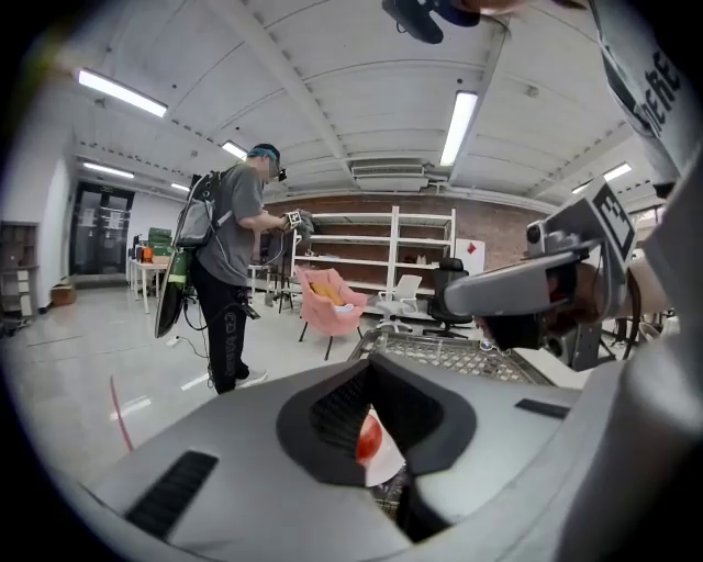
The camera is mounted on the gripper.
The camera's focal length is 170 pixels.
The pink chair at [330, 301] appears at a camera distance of 55 in.
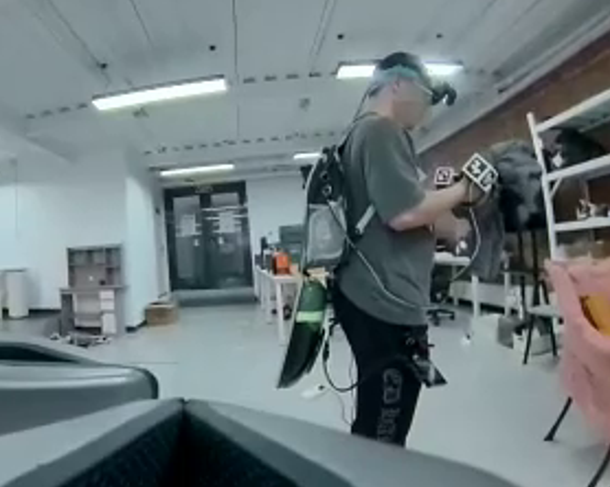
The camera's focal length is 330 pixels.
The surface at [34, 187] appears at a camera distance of 122 in.
